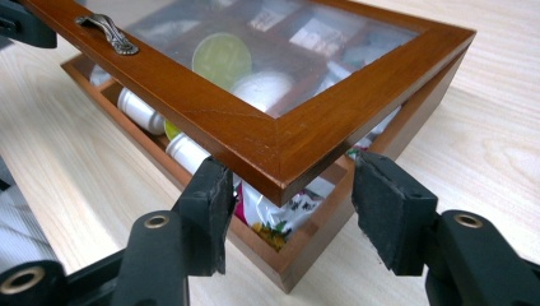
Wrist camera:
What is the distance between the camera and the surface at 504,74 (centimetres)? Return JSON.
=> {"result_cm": 23.7}
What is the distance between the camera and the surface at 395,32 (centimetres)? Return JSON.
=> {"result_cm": 19.9}
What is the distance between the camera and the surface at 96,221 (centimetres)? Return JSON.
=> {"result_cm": 19.8}
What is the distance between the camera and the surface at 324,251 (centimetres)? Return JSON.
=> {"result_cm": 16.7}
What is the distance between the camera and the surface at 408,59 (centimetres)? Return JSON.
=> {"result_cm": 16.1}
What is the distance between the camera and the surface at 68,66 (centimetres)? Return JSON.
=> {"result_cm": 23.4}
